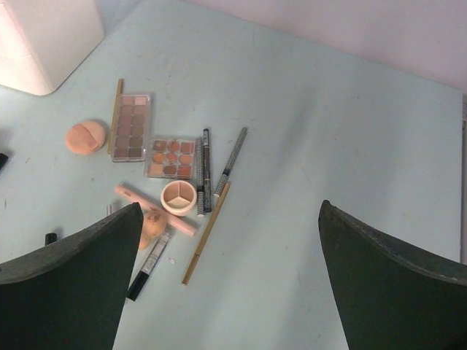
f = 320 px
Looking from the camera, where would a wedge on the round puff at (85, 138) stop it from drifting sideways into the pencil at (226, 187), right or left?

right

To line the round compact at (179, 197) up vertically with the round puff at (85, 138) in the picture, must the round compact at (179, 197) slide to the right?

no

